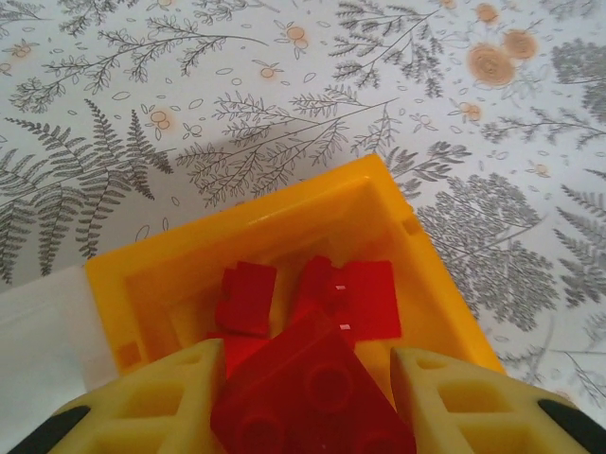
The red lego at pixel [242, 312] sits 168 mm from the camera.
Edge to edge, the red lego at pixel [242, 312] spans 21 mm.
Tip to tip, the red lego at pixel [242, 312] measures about 32 mm.
